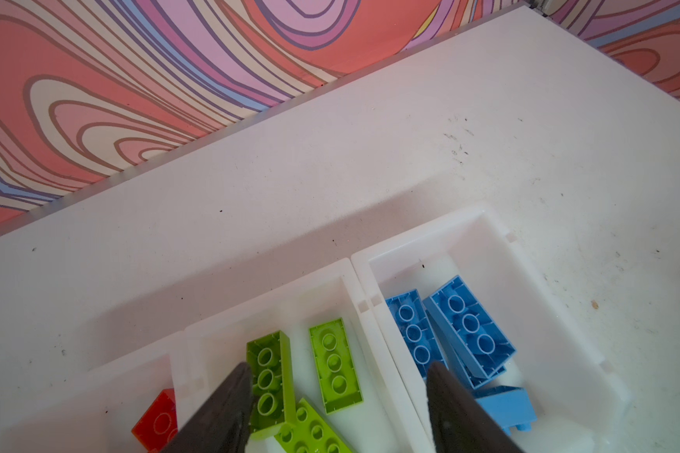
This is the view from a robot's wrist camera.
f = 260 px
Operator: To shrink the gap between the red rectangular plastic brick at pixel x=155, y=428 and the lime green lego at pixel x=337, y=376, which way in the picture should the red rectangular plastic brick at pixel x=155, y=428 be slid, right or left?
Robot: Right
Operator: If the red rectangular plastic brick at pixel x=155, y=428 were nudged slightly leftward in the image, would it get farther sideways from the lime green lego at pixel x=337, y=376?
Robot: Yes
